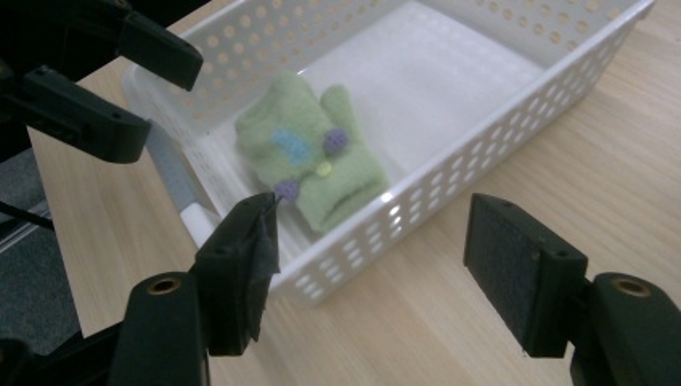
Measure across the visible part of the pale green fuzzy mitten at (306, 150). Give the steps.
Actual size ≈ 7.6 cm
Edges: (263, 181), (354, 117)
Apparent size = √((354 − 263)² + (181 − 117)²) = 111 px
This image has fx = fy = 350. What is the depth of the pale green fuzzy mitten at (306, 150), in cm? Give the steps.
Depth = focal length × actual size ÷ apparent size = 350 × 7.6 ÷ 111 = 24.0 cm
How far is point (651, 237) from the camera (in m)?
0.202
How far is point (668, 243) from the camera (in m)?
0.199
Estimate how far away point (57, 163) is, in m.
0.340
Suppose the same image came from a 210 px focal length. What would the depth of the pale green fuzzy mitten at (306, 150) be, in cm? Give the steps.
Depth = focal length × actual size ÷ apparent size = 210 × 7.6 ÷ 111 = 14.4 cm
